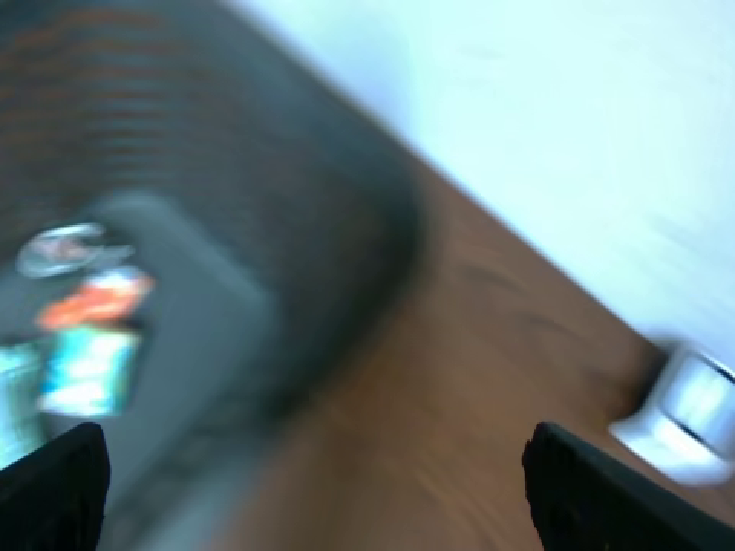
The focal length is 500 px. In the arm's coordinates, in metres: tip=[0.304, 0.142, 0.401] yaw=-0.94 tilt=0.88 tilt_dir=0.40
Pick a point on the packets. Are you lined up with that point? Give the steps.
Packets: at (84, 332)
Going straight down, the gripper lands at: (200, 471)
Error right in the image ≈ -0.109 m
Error up in the image ≈ 0.114 m
Image right, in the arm's axes = (cos(yaw), sin(yaw)) = (cos(-0.94), sin(-0.94)) = (0.590, -0.808)
Image up, in the arm's axes = (-sin(yaw), cos(yaw)) = (0.808, 0.590)
Move = error right * image right + error up * image up = -0.109 * (0.590, -0.808) + 0.114 * (0.808, 0.590) = (0.028, 0.155) m
New position = tip + move = (0.304, 0.142) + (0.028, 0.155) = (0.332, 0.297) m
Length of the move = sqrt(0.028^2 + 0.155^2) = 0.158 m
Lined up (within 0.02 m)? 0.158 >= 0.02, so no
